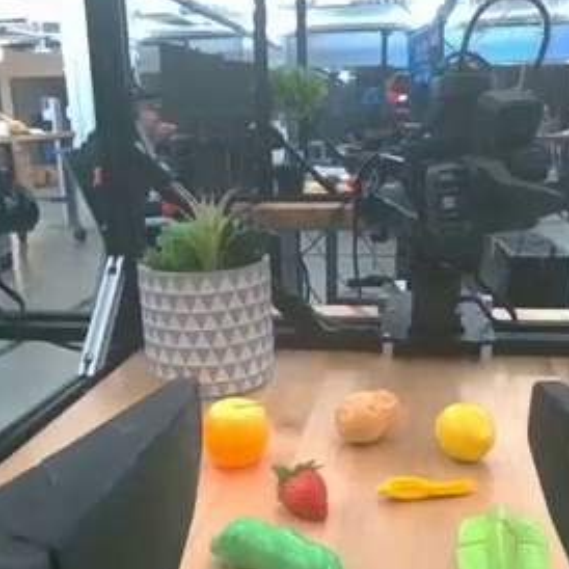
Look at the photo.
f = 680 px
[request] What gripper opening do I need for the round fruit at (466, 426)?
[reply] 4.3 cm
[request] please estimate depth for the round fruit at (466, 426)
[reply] 50.9 cm
